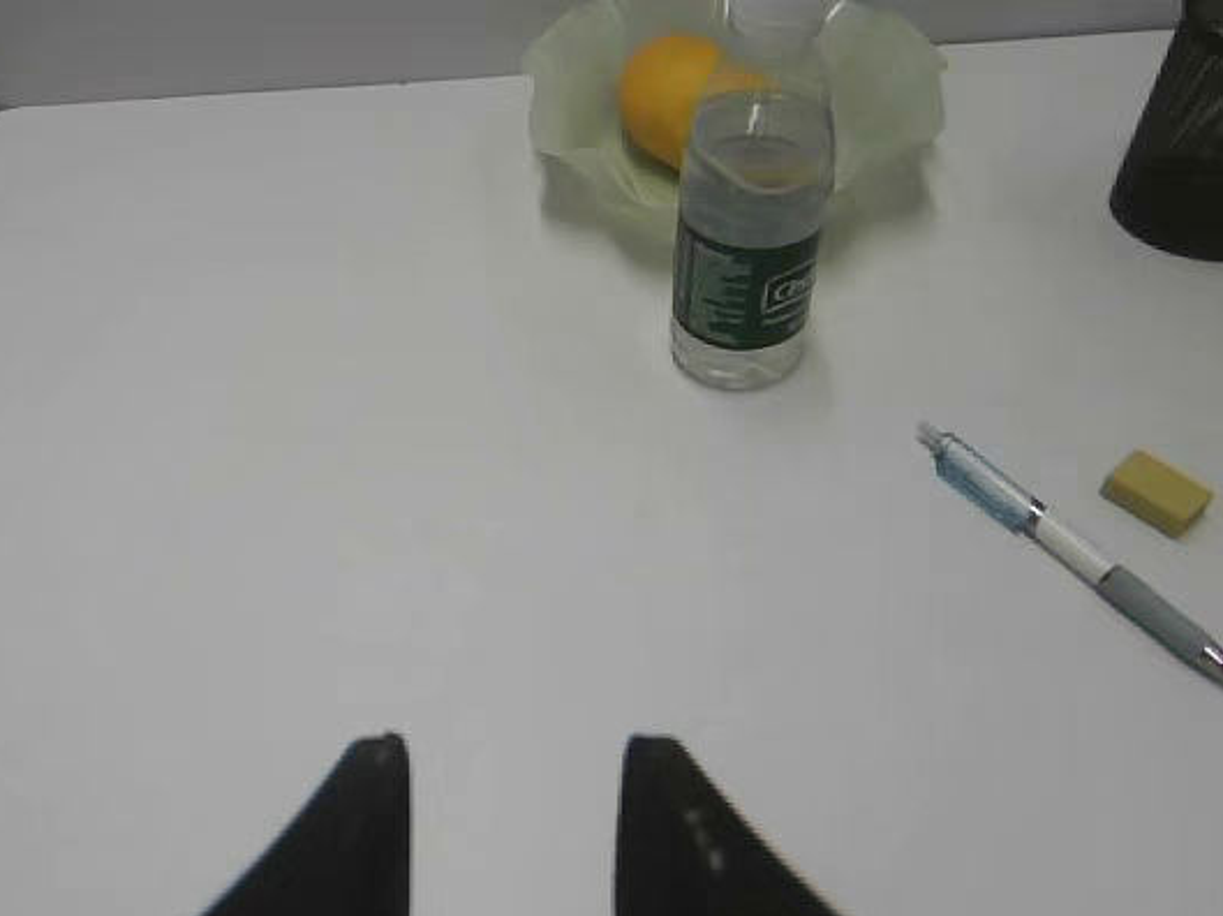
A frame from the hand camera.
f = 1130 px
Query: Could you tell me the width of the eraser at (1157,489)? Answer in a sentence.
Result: The eraser at (1157,489) has a width of 0.9 inches.
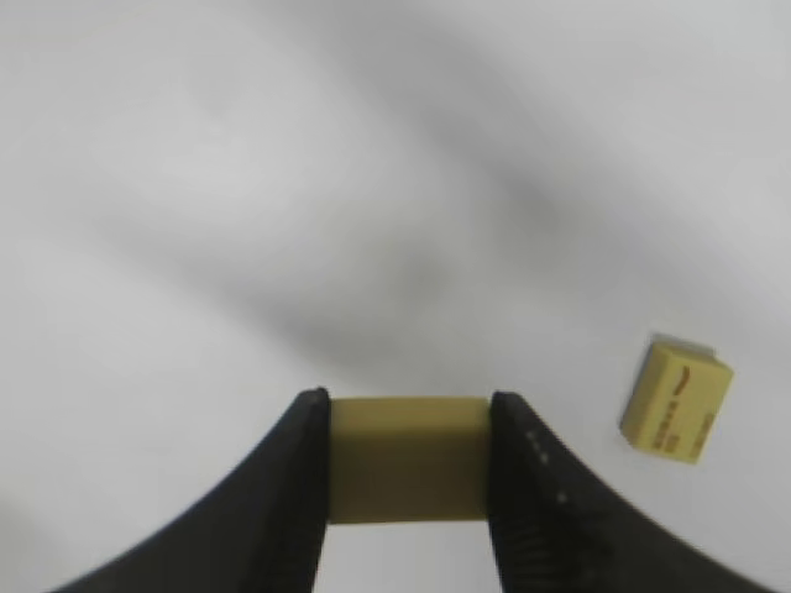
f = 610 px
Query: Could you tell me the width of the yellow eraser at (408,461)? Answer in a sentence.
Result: The yellow eraser at (408,461) has a width of 1.1 inches.
